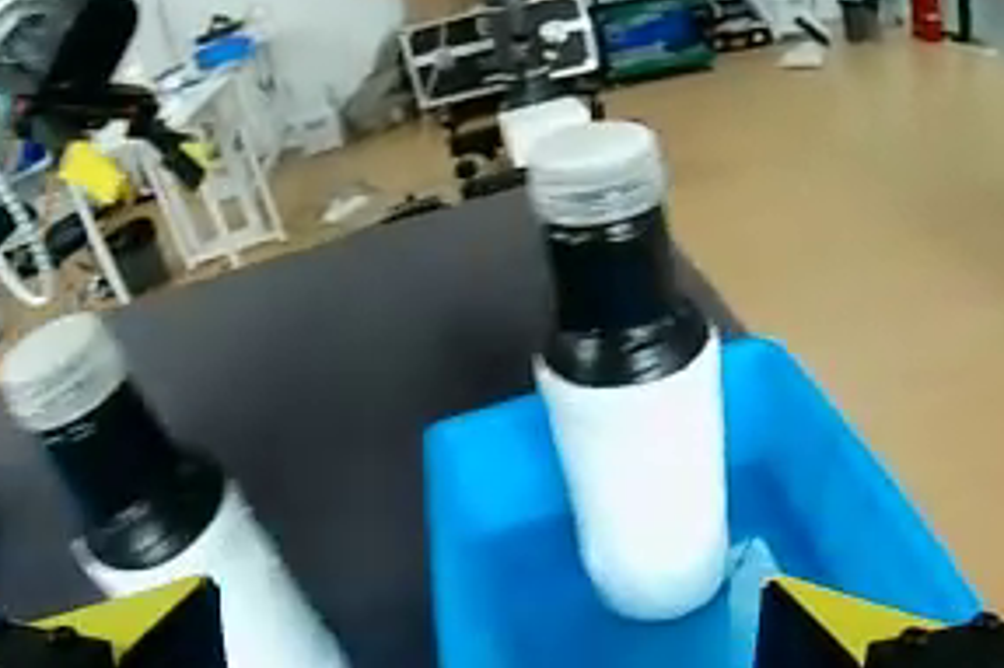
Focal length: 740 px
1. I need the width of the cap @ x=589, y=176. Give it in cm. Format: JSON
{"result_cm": 3.9}
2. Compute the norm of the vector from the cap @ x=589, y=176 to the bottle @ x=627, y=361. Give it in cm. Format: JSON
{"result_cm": 6.0}
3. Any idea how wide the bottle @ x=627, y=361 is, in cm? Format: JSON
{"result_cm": 6.1}
